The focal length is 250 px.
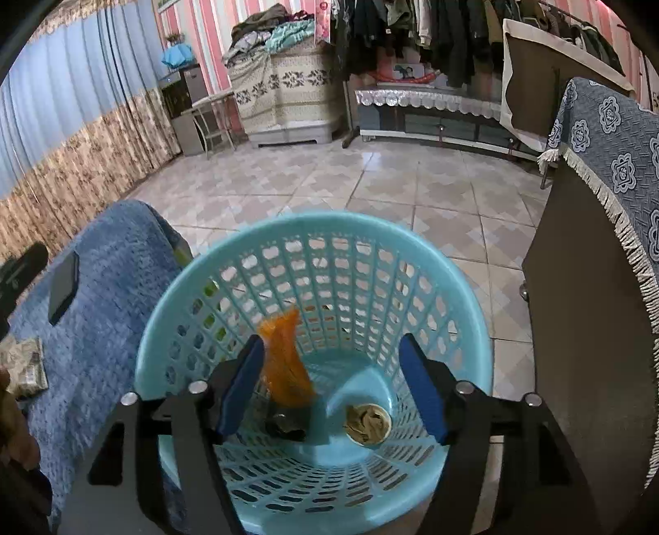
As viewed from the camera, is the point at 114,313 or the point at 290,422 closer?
the point at 114,313

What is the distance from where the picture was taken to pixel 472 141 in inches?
56.23

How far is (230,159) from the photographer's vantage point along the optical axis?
1.911 metres

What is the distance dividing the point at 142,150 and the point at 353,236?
117.65 inches

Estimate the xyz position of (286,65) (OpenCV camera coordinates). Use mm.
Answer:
(-305, -1418, 1343)

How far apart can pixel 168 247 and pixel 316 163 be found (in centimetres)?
134.5

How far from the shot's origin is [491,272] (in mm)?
776

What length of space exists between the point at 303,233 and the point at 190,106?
2.767 meters

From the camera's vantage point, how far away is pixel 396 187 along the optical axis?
1.220 m

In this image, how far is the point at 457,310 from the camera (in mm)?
159

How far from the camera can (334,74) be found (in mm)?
1456

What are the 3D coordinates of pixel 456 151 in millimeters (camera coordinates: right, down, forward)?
(891, -819, 1496)

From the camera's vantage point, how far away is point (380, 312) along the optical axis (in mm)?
276

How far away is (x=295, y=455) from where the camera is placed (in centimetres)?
27.1

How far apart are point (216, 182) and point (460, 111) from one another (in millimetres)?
1791

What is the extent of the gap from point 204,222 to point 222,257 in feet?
3.939

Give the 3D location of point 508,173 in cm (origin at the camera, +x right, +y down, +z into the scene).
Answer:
(114.9, -60.9, 125.5)

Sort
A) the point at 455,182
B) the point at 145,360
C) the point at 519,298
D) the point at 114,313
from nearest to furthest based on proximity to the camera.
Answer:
the point at 145,360
the point at 114,313
the point at 519,298
the point at 455,182

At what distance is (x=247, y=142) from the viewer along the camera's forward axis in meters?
2.188

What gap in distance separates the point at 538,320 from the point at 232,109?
2761 mm

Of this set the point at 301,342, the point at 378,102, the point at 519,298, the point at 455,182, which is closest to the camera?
the point at 301,342

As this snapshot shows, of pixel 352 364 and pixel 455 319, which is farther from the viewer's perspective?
pixel 352 364
